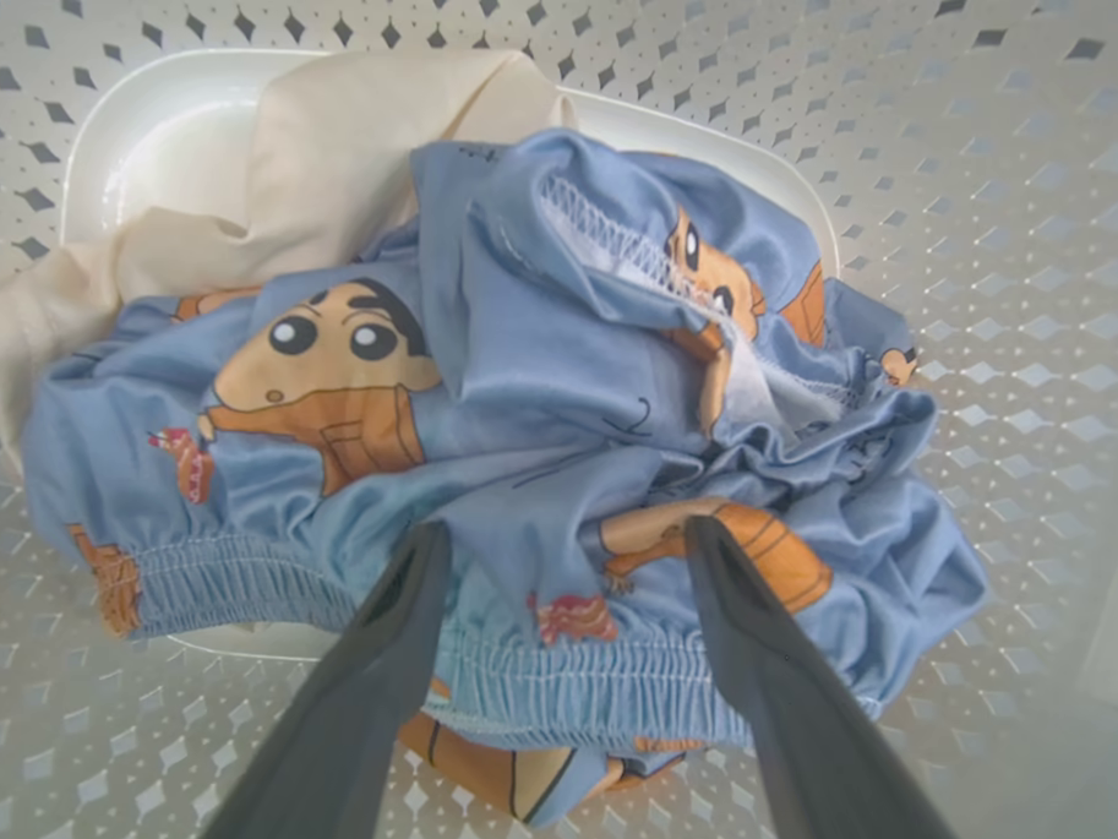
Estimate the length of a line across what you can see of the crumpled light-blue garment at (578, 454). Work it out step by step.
True span ≈ 20.3 cm
Opposite edges: (102, 612), (913, 344)
Span in pixels = sqrt((913 - 102)^2 + (612 - 344)^2) = 854 px
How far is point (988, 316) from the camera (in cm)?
14.9
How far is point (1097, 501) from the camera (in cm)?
12.9
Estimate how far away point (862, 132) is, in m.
0.153
